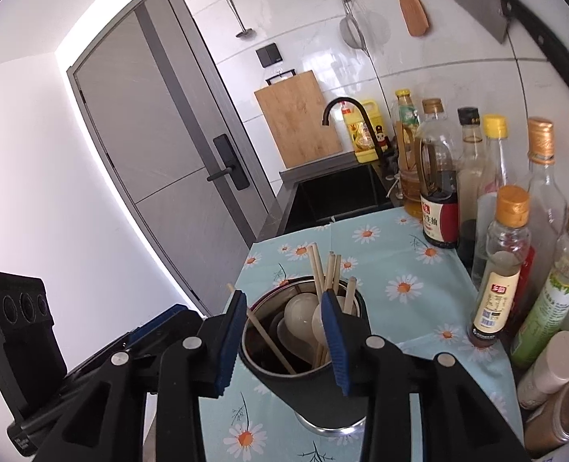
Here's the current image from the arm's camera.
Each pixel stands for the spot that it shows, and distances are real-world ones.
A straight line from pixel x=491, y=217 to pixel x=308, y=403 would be 30 cm long.
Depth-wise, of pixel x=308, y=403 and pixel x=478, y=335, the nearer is pixel x=308, y=403.
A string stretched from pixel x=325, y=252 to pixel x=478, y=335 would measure 36 cm.
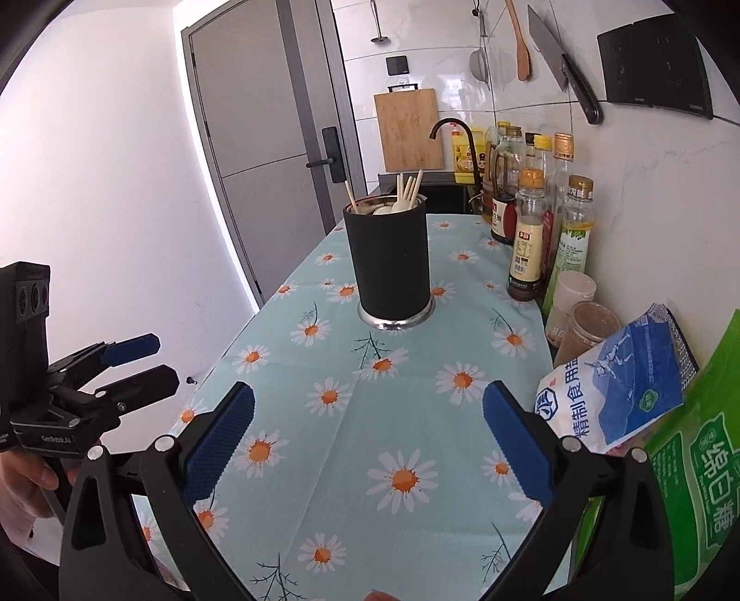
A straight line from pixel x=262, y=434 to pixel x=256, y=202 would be 146 cm long.
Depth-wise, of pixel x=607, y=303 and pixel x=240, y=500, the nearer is pixel x=240, y=500.
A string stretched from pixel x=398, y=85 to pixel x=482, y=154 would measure 45 cm.
